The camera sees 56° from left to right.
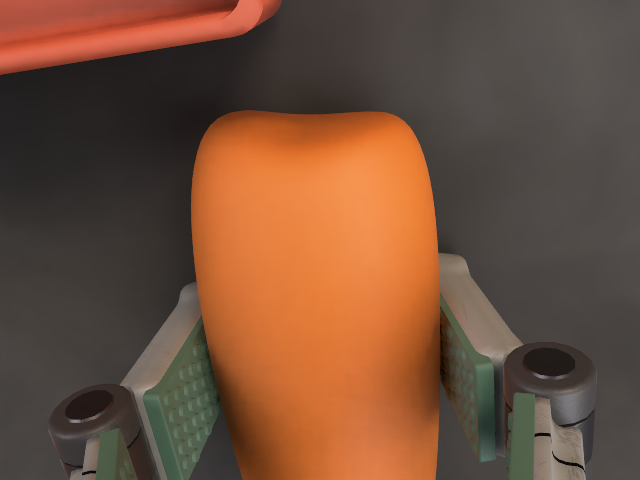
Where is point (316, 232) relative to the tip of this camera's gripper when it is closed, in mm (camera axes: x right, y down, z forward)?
(-2, -23, -47)

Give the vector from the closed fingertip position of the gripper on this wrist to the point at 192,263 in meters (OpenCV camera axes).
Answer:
(-0.036, -0.016, 0.006)

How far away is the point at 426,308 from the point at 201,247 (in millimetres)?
47

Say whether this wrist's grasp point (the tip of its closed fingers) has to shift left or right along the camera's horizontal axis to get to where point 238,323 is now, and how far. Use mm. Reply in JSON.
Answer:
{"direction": "left", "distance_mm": 18}

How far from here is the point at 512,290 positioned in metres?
0.163

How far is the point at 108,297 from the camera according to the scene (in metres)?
0.168

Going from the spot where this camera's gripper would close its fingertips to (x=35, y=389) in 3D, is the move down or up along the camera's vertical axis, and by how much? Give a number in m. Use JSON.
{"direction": "down", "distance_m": 0.023}

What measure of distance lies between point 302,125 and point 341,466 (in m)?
0.070

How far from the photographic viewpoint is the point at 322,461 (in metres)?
0.121

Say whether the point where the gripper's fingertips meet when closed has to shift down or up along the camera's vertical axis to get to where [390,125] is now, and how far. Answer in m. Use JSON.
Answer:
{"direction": "up", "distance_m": 0.045}

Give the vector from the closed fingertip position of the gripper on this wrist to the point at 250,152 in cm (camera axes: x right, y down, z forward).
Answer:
(-1.5, -3.9, -4.3)

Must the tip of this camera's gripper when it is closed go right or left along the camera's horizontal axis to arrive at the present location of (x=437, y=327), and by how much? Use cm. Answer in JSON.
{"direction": "right", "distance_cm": 2.4}

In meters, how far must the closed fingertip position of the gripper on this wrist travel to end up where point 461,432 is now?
0.061

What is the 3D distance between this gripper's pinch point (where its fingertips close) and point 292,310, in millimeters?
45

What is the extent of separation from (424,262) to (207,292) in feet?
0.146

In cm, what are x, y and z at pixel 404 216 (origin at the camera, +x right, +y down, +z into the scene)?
(1.6, -0.4, 11.4)

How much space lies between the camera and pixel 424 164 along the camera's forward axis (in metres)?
0.124

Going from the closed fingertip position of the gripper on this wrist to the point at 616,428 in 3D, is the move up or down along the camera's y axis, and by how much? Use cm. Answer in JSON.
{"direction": "down", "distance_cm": 3.4}

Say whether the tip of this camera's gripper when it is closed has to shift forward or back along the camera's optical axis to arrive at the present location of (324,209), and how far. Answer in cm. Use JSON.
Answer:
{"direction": "back", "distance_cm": 4.8}

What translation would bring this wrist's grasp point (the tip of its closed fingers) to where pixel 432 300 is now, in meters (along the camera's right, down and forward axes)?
(0.022, -0.010, -0.031)
